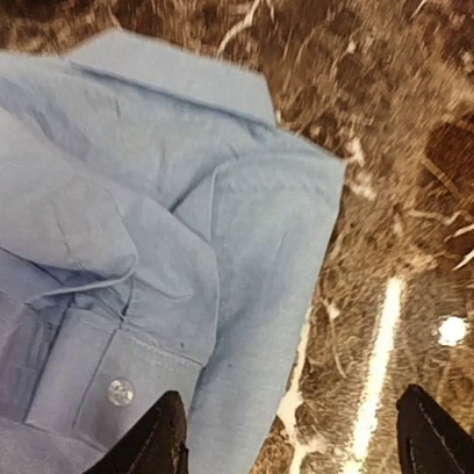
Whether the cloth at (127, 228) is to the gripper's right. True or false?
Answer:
False.
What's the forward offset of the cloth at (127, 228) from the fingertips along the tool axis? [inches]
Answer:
3.8
